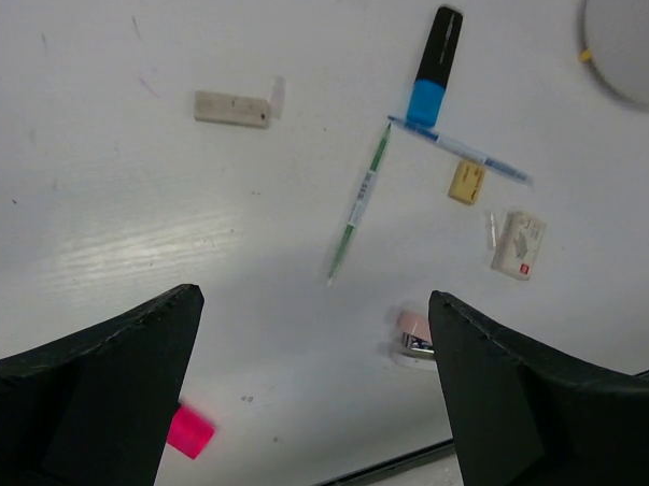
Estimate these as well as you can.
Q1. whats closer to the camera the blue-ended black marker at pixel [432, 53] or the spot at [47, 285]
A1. The spot at [47, 285].

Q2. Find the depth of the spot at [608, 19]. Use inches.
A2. 13.9 inches.

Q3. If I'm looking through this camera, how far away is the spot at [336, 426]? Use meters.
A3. 0.339 meters.

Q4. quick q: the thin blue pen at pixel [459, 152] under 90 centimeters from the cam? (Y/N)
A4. Y.

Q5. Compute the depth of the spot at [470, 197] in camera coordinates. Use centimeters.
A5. 35.7 centimeters.

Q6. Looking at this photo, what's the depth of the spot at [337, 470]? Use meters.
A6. 0.338 meters.

